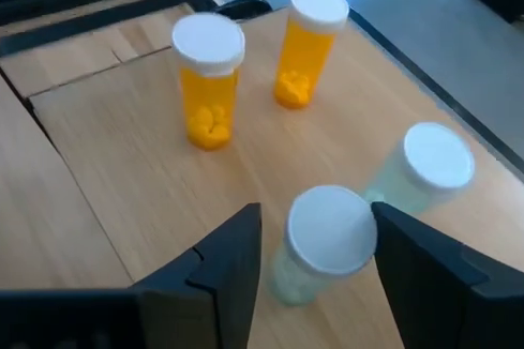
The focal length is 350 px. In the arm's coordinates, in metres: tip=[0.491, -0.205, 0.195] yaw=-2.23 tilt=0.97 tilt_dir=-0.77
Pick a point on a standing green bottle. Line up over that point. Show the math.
Standing green bottle: at (320, 244)
Where the gripper would land: (322, 215)
Gap right in the picture ≈ -0.003 m
Gap up in the picture ≈ -0.014 m
Picture right, in the arm's axes = (cos(yaw), sin(yaw)) = (cos(-2.23), sin(-2.23)) = (-0.612, -0.790)
Picture up, in the arm's axes = (-sin(yaw), cos(yaw)) = (0.790, -0.612)
Move = gap right × picture right + gap up × picture up = -0.003 × (-0.612, -0.790) + (-0.014) × (0.790, -0.612) = (-0.009, 0.011) m
Target = tip + move = (0.491, -0.205) + (-0.009, 0.011) = (0.482, -0.194) m
Length of the move = √((-0.009)² + 0.011²) = 0.014 m
Lined up before the move (within 0.02 m)? 0.014 < 0.02, so yes
